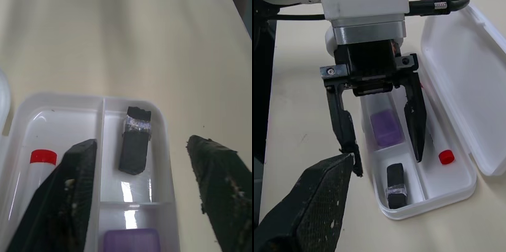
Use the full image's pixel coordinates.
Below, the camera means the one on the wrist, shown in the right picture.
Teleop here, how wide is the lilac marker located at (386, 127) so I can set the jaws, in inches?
1.1 in
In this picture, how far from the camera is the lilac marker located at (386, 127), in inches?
9.6 in
